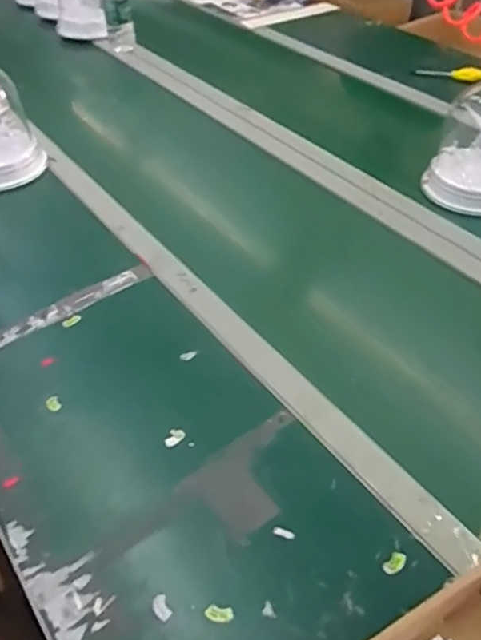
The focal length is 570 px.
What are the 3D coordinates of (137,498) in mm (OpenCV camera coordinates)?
(-98, 172, 567)

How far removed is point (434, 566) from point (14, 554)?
37.6 centimetres

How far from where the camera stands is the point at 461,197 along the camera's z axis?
0.906m

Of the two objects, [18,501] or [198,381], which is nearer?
[18,501]

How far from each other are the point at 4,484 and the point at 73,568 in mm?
120

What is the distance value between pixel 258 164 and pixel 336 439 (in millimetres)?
1010

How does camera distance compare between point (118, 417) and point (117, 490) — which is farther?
point (118, 417)

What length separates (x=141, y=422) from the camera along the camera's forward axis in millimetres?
632

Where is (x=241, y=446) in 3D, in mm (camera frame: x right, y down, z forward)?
(2, 130, 601)

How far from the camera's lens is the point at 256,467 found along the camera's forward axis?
0.585 m

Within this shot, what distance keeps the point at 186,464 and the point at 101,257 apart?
1.207 ft

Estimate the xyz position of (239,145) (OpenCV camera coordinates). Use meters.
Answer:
(0.000, -0.471, 1.509)

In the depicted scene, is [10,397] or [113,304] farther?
[113,304]

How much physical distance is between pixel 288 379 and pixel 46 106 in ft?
4.964

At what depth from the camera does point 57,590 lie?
514mm

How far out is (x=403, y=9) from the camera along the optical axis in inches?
64.62

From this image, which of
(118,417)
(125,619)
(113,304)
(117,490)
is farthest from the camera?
(113,304)

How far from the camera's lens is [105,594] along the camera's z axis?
0.509 m

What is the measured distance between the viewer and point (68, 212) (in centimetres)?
91.6

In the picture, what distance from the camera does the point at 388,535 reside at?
0.532m

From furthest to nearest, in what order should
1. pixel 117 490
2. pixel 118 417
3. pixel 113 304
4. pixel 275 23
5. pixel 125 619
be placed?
pixel 275 23 → pixel 113 304 → pixel 118 417 → pixel 117 490 → pixel 125 619

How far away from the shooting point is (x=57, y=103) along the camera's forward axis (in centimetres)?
177.5

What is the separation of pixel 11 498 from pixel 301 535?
28.4cm
